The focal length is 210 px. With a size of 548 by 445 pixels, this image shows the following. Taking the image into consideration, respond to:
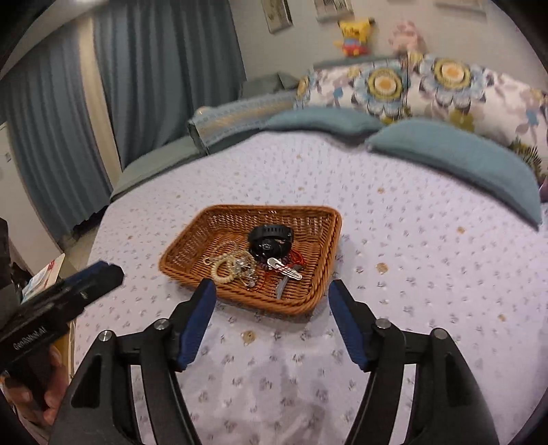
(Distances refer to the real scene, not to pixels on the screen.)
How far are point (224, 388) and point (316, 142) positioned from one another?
801mm

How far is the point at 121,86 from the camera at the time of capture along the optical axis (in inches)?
50.97

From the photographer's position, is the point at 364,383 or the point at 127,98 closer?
the point at 364,383

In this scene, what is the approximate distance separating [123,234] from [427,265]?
777mm

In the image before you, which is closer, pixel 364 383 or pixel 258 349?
pixel 364 383

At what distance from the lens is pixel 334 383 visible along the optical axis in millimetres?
182

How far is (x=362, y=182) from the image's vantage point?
518 millimetres

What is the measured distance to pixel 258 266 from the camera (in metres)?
0.34

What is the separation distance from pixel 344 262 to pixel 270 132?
93.4 centimetres

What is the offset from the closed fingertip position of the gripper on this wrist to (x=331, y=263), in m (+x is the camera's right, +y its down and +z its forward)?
(0.072, 0.008, 0.122)

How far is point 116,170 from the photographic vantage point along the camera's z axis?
1619 mm

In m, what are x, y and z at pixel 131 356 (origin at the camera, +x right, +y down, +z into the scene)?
(-0.060, 0.055, 0.062)

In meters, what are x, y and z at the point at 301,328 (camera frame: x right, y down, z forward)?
(0.037, 0.132, 0.255)

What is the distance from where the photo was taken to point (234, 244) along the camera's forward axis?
0.40m

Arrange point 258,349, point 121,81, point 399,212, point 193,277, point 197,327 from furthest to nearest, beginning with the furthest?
1. point 121,81
2. point 399,212
3. point 193,277
4. point 258,349
5. point 197,327

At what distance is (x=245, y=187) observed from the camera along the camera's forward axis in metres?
0.61

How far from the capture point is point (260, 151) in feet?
2.75

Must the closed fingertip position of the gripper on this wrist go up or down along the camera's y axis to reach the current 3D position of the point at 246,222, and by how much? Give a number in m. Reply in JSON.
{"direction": "up", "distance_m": 0.047}

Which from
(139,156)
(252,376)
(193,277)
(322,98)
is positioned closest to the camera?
(252,376)

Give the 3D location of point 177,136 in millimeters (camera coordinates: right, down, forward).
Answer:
(-1035, -992, 1957)

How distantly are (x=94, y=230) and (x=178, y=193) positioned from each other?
194.9 centimetres

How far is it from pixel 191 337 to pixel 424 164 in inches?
27.10

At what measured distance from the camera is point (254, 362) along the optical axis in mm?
226

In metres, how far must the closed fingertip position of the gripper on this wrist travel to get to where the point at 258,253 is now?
0.20

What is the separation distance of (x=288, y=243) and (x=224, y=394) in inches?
9.35

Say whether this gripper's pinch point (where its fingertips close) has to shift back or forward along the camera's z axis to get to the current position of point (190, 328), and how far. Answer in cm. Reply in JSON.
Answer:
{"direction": "back", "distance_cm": 4.8}

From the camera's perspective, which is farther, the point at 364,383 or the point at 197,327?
the point at 364,383
